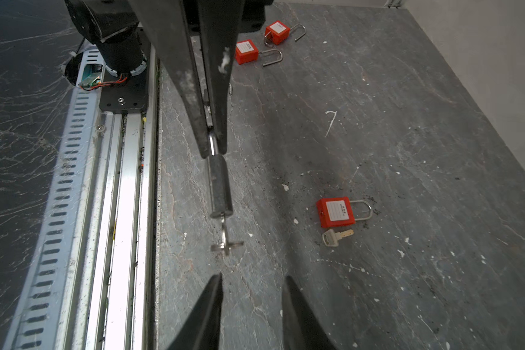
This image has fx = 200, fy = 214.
- With the camera's rightward direction counted as positive, is the sideways correction the gripper needs to line up with the red padlock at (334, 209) positive or negative?
- Positive.
- If someone wants to set a spoon beside the small key at (330, 237) on the same side as the gripper, which side, left or right, in the camera's view should they use?
- Left.
